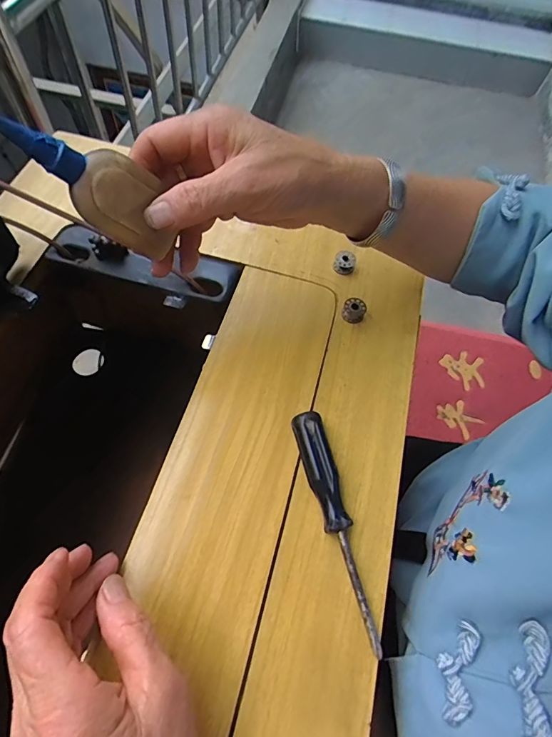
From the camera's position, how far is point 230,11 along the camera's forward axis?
1430 mm

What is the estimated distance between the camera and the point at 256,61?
4.704 feet

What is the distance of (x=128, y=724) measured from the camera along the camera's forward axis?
0.591ft

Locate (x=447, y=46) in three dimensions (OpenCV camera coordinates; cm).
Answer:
(77.3, -145.1, 187.9)

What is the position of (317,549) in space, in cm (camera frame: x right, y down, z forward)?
(2.9, 12.4, 28.6)

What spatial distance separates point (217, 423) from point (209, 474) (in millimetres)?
39

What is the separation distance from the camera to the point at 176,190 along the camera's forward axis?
0.803 ft

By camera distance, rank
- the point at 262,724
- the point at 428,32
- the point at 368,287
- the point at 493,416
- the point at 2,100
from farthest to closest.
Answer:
the point at 428,32 → the point at 493,416 → the point at 2,100 → the point at 368,287 → the point at 262,724

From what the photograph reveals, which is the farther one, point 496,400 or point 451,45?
point 451,45

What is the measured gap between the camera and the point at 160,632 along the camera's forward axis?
10.12 inches

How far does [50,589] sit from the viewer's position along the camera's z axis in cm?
20.1

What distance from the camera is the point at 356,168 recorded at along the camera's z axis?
268 millimetres

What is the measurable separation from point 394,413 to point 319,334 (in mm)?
93

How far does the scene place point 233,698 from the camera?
245 mm

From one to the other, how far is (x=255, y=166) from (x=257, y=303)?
151mm

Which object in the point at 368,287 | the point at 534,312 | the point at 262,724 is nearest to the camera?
the point at 262,724

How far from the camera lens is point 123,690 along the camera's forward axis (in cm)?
19.4

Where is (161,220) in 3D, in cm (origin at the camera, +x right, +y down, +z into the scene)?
(-6.9, -8.9, 25.1)

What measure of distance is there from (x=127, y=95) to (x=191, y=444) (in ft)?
3.161

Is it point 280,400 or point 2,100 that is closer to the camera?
point 280,400

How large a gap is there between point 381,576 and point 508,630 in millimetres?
77

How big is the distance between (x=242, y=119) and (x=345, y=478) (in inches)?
9.78

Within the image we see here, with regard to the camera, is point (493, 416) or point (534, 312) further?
point (493, 416)
